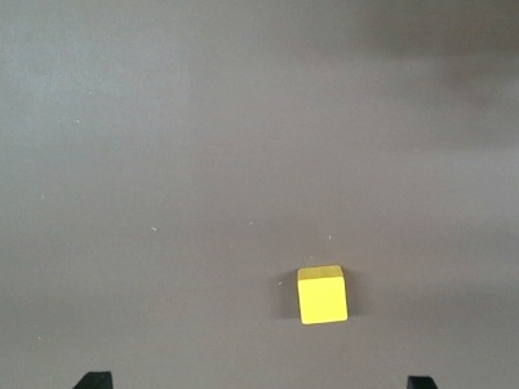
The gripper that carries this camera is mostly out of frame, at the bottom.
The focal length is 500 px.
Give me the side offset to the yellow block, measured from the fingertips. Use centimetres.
4 cm to the right
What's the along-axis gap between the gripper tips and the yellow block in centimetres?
Approximately 36 cm
